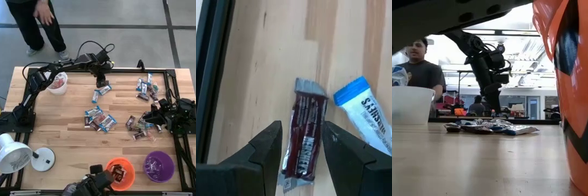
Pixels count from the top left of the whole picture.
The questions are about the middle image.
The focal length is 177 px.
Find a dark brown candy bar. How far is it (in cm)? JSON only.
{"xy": [304, 138], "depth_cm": 14.1}
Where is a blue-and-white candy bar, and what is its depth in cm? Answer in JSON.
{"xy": [374, 122], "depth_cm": 13.4}
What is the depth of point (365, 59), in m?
0.16
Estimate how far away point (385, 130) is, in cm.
13.8
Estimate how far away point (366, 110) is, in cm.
13.7
